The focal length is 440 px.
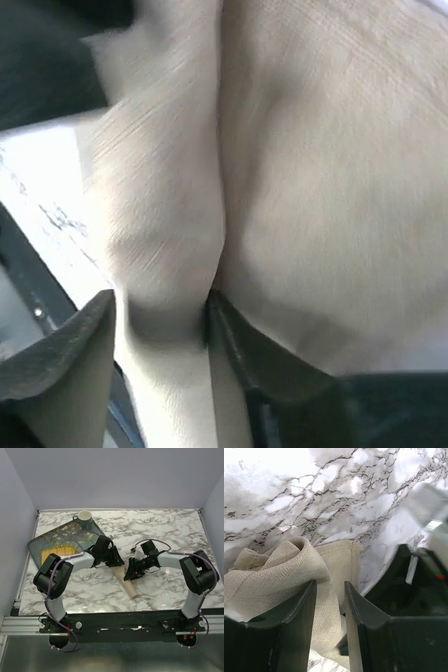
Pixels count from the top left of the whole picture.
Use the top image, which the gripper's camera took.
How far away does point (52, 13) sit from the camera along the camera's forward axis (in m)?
0.064

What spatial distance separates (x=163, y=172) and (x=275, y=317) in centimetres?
6.5

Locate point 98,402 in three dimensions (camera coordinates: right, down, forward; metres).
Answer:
(-0.032, 0.046, 0.107)

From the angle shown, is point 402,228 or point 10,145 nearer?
point 402,228

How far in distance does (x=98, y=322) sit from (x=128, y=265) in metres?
0.018

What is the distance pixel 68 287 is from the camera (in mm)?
310

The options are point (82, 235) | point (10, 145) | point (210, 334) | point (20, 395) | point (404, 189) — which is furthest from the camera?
point (10, 145)

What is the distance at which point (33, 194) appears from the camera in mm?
281

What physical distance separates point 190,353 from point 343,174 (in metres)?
0.076

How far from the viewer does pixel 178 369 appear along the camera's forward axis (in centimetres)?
14.2

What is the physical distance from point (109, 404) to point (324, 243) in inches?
11.72

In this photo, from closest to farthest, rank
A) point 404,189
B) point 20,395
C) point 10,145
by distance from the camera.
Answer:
point 20,395, point 404,189, point 10,145

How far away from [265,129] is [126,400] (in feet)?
0.859

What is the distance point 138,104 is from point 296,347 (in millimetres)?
91

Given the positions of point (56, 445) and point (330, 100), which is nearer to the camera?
point (56, 445)

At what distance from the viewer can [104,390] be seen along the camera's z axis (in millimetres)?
117

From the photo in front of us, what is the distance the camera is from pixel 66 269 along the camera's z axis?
29.5 centimetres

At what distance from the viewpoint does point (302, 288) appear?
130 millimetres

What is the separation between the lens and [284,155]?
11.5 centimetres

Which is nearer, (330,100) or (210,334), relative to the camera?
(330,100)

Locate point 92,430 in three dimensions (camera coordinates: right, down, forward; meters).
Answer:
(-0.032, 0.050, 0.101)

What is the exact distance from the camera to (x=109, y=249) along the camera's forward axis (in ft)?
0.390

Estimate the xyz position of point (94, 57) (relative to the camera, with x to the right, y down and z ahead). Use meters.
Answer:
(-0.020, -0.026, 0.066)
